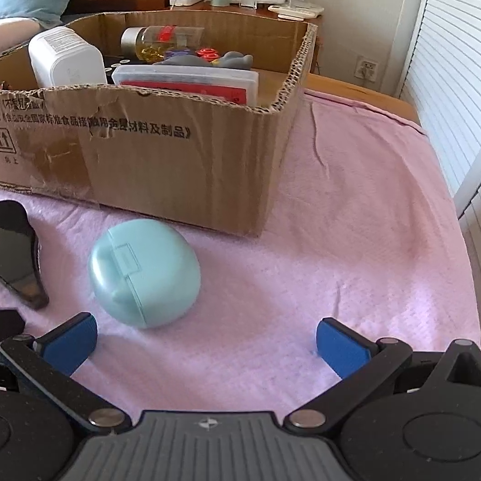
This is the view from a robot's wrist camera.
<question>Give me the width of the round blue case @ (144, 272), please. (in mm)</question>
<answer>The round blue case @ (144, 272): about 50mm.</answer>
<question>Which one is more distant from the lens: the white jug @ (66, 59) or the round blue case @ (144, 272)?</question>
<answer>The white jug is more distant.</answer>
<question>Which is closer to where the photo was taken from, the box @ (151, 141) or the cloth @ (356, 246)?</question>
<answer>The closer one is the box.</answer>
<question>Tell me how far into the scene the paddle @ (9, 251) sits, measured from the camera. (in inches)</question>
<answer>Maybe 6.4in.</answer>
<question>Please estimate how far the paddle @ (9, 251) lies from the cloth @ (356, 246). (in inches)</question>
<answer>Approximately 7.7in.</answer>
